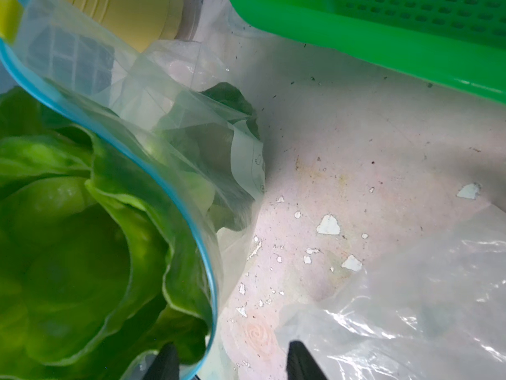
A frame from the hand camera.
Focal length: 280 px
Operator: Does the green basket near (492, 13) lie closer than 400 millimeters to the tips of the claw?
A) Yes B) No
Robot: A
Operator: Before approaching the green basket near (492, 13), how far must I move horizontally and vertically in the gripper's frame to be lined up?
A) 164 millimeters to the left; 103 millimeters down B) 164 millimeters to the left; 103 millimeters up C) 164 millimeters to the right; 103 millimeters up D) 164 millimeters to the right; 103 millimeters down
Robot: C
